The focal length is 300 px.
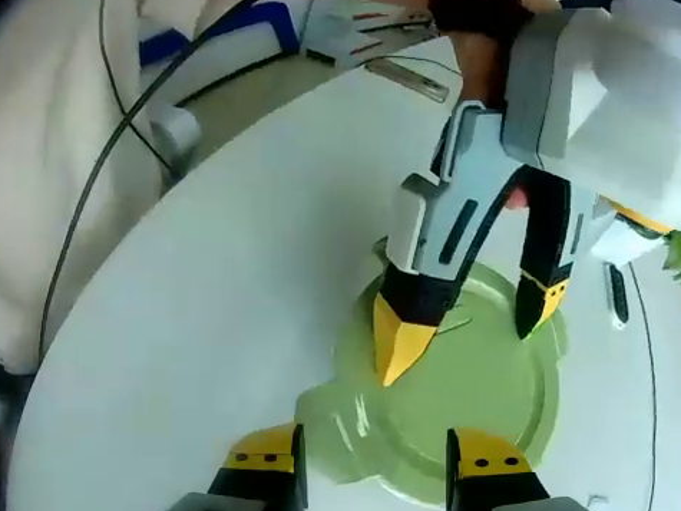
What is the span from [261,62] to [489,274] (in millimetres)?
2184

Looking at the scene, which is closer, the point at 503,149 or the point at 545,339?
the point at 503,149

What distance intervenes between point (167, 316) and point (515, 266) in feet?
1.184

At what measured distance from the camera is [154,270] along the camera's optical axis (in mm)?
223

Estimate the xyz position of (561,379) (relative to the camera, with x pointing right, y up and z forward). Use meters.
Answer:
(0.240, -0.134, 0.248)

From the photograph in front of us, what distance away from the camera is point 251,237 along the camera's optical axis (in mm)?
260

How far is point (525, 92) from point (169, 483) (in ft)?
0.925

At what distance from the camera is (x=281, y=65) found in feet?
6.132

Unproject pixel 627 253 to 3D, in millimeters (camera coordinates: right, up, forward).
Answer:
(477, 20, 343)

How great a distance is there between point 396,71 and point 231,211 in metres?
0.436

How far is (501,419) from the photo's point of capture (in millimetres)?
148

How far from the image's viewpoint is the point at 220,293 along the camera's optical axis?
0.746 feet

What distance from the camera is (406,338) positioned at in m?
0.124

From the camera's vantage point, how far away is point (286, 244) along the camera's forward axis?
0.864ft

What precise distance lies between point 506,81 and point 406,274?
3.37 inches

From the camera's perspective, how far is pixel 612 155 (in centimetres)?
5.2

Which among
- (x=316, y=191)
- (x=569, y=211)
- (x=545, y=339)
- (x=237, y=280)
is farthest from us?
(x=316, y=191)

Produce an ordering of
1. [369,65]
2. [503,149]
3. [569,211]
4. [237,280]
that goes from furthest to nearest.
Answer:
1. [369,65]
2. [237,280]
3. [569,211]
4. [503,149]

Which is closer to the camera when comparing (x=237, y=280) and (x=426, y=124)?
(x=237, y=280)

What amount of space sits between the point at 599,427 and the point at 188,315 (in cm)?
46.0

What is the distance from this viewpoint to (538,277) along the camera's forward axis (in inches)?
5.81

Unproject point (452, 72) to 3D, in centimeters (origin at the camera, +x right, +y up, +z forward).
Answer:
(25.3, 46.3, 61.8)

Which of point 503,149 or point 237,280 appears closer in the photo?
point 503,149
